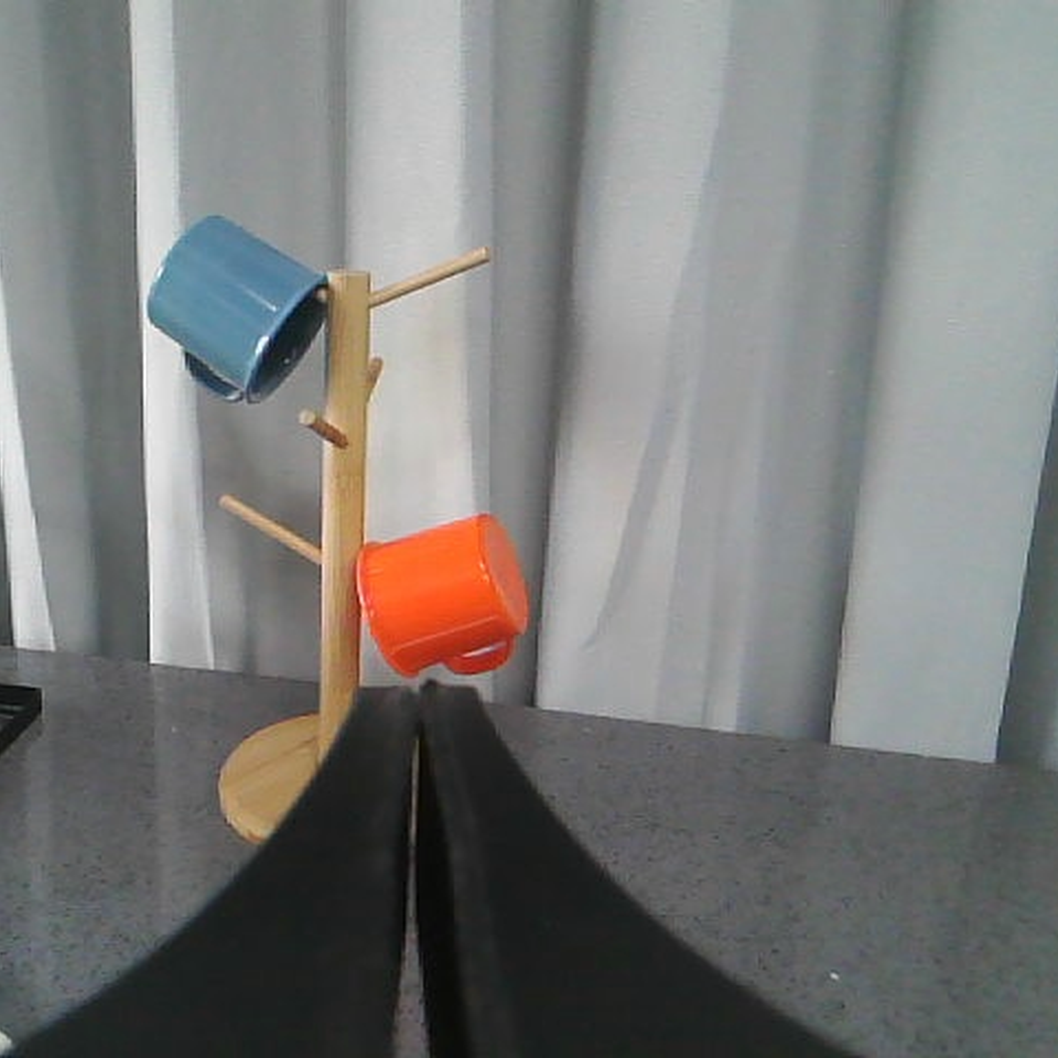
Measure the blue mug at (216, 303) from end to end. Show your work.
True size: about 8.2 cm
Edge pixels: (160, 271), (303, 353)
Size in pixels = sqrt((303 - 160)^2 + (353 - 271)^2) = 165 px
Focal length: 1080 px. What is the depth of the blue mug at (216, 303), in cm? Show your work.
Distance from the camera = focal length * true size / size in pixels = 1080 * 8.2 / 165 = 53.7 cm
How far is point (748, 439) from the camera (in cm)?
63.3
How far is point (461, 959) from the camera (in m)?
0.068
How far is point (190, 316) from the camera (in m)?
0.531
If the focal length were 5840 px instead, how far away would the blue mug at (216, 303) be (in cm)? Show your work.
Distance from the camera = focal length * true size / size in pixels = 5840 * 8.2 / 165 = 290.2 cm
